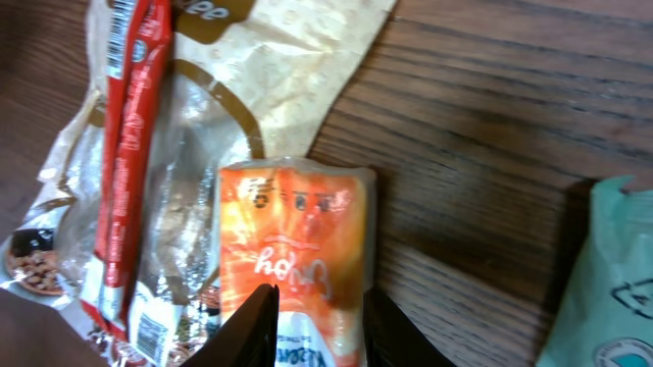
> If the barcode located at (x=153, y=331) and the teal packet located at (x=602, y=332) swapped places, would the barcode end up closer to the camera than it is now?
yes
> Turning the image 90 degrees counterclockwise, in which half would the barcode land, bottom or top?
bottom
> Does a rightward nudge carry the teal packet located at (x=602, y=332) away from the centre or toward the centre of the image?
away from the centre
> With fake shallow focus locked on the nearest part of the scene, which of the teal packet located at (x=602, y=332) or the barcode would look softer?
the barcode
> If x increases rightward in the image, is the image x of the barcode minus the image x of the teal packet located at (x=602, y=332) positive or negative?
negative
